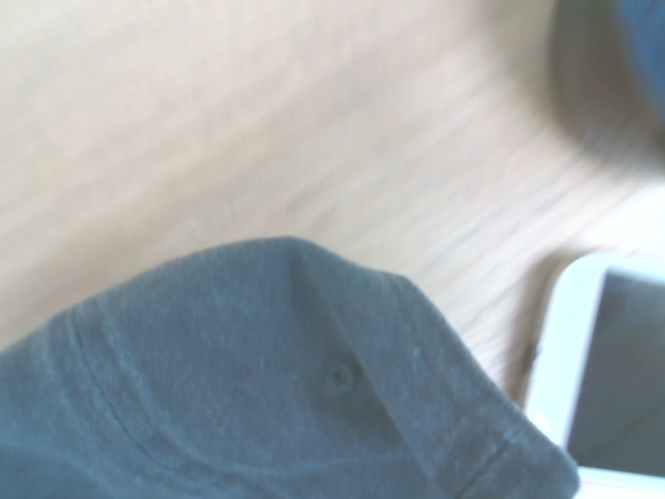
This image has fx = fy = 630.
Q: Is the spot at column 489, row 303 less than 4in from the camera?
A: no
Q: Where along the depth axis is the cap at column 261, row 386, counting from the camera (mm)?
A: 163mm
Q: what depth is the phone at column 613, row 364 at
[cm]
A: 19.2cm
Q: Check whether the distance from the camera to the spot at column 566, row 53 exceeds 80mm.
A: yes
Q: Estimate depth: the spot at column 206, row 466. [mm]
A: 161mm
